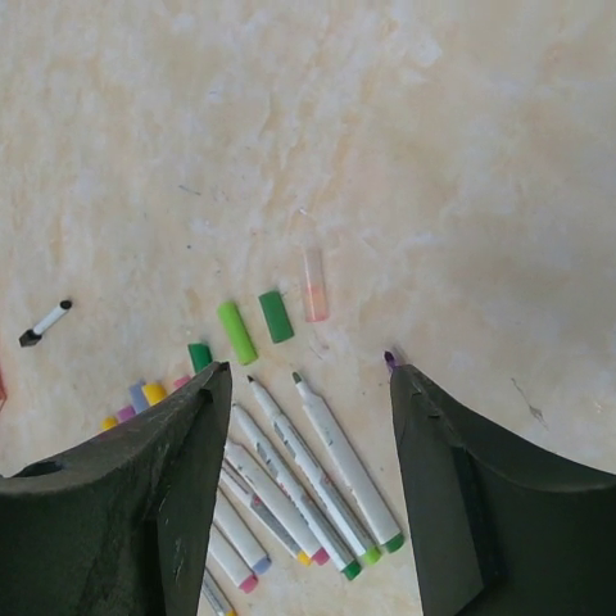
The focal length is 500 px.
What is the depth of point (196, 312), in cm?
35.8
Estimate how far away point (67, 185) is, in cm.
45.1
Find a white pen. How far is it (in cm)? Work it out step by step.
Location: (344, 519)
Endpoints: (250, 377), (374, 563)
Apparent size = sqrt((374 - 250)^2 + (563 - 377)^2) = 224 px
True size: about 13.2 cm
Depth = focal length * true size / apparent size = 500 * 13.2 / 224 = 29.5 cm
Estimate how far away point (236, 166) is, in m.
0.319
